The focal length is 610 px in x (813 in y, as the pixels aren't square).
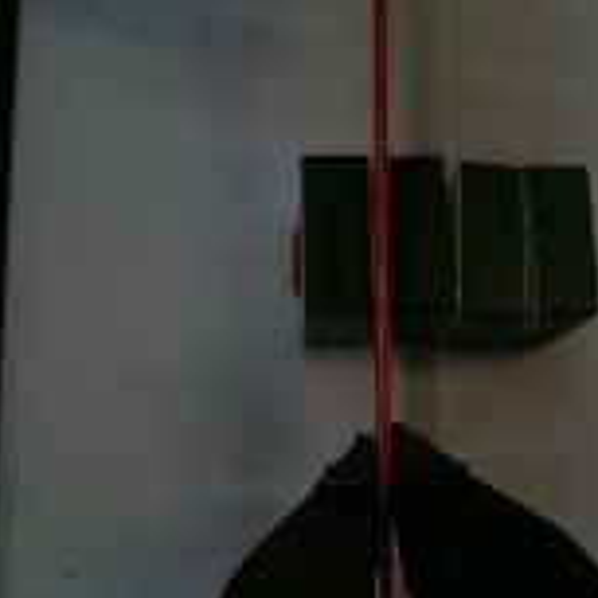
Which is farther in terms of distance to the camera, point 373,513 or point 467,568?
point 373,513

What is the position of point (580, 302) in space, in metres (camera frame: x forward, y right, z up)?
(0.166, 0.081, -0.001)

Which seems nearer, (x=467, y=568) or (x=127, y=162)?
(x=467, y=568)

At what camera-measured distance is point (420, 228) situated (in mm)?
172

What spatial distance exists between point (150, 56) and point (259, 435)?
0.110 m

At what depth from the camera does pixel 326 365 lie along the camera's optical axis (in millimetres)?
199

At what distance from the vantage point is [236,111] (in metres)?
0.221

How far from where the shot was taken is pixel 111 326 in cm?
20.4

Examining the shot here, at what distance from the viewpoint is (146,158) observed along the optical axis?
21.8 cm

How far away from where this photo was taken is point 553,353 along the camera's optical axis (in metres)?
0.199

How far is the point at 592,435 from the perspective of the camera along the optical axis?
0.192 meters

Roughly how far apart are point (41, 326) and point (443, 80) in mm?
153

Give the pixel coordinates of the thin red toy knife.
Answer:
(381, 134)

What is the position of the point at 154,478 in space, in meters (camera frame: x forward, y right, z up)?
(0.193, -0.045, -0.043)

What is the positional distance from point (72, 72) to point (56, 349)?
75 millimetres

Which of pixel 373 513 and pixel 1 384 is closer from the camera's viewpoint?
pixel 373 513

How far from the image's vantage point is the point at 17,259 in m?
0.210

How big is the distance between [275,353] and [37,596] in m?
0.090
